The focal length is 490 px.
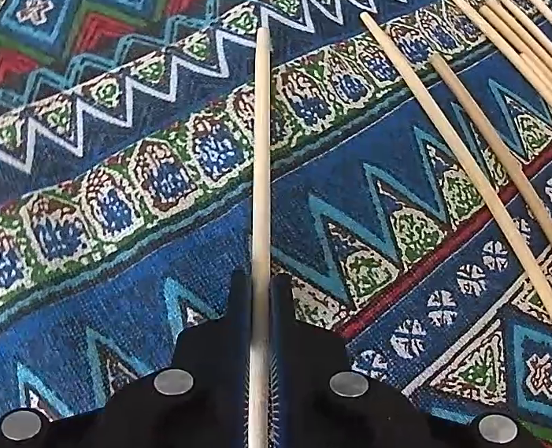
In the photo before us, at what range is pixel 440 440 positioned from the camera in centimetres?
7.3

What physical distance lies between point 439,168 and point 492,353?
6.4cm

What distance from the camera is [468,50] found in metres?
0.183

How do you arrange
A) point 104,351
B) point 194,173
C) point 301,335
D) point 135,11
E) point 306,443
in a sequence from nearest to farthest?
point 306,443, point 301,335, point 104,351, point 194,173, point 135,11

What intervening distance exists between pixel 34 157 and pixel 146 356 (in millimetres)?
70

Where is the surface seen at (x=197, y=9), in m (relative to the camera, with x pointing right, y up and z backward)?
(-0.029, 0.080, -0.167)

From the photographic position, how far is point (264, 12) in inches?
6.69

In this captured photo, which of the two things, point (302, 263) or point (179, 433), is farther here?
point (302, 263)

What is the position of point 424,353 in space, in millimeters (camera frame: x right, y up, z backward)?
(44, -38, -135)

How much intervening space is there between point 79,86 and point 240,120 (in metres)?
0.056

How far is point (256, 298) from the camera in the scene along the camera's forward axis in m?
0.122

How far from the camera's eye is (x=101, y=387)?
0.381 ft

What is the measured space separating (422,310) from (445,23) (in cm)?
12.4

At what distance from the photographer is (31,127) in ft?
0.457

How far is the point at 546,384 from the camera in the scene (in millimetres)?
136

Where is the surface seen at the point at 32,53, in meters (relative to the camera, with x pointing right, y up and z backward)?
(-0.087, 0.059, -0.149)

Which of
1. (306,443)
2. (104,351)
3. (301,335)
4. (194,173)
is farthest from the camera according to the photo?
(194,173)

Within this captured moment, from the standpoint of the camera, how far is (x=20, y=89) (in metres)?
0.143

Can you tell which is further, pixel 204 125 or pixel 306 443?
pixel 204 125

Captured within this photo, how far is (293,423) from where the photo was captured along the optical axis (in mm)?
77

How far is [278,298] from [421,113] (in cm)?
9.4

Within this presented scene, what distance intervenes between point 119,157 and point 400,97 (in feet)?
0.327

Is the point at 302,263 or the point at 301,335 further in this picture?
the point at 302,263
